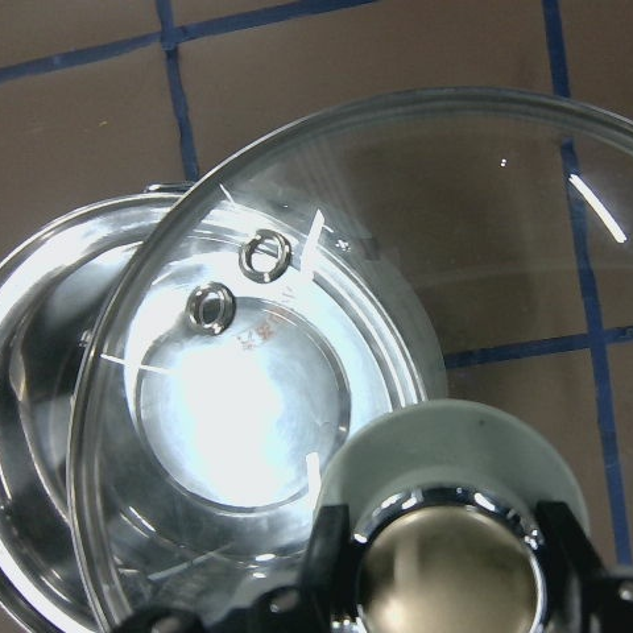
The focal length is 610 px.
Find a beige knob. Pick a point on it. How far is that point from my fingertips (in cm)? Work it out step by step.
Where the fingertips would meet: pixel (442, 541), depth: about 16.0 cm
Beige knob: pixel (443, 570), depth: about 13.3 cm
Forward = object depth - fingertip depth = 13.3 - 16.0 = -2.7 cm
Right of the fingertips: about -0.1 cm
Down from the fingertips: about -0.4 cm
Straight-line distance = sqrt(forward^2 + right^2 + down^2) = sqrt((-2.7)^2 + (-0.1)^2 + (-0.4)^2) = 2.7 cm
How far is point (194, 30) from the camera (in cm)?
39.2
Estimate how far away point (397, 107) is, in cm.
19.7
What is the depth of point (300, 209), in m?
0.23
